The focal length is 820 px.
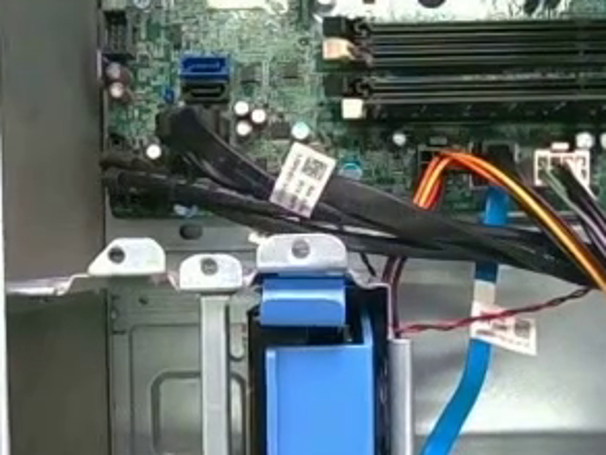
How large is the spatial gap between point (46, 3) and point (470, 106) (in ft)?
0.445

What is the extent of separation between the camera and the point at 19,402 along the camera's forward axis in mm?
215

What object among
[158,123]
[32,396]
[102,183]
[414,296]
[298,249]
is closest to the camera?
[298,249]

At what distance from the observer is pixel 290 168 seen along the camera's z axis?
0.230 m

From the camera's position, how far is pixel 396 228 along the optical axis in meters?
0.234

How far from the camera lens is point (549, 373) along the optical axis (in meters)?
0.313

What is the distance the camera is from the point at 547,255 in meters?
0.249

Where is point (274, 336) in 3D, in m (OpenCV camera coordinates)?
(-0.006, 0.021, 0.160)

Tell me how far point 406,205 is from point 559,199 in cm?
6.3

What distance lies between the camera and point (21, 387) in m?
0.218

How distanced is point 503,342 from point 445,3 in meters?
0.127

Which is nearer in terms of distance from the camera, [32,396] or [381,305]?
[381,305]

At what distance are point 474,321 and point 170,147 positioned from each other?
0.109 m

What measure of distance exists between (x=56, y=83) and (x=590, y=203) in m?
0.165

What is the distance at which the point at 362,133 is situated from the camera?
0.297 m

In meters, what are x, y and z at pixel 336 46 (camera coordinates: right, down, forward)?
(0.011, -0.061, 0.281)

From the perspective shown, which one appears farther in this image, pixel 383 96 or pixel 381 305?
pixel 383 96

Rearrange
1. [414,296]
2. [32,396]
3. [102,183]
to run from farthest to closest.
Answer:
1. [414,296]
2. [102,183]
3. [32,396]

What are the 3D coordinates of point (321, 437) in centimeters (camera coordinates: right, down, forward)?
(0.4, 4.1, 15.8)

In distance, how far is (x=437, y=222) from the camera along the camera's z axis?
236mm

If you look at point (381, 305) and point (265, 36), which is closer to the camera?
point (381, 305)

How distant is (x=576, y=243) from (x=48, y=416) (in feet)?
0.539

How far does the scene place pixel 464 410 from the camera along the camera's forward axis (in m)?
0.246
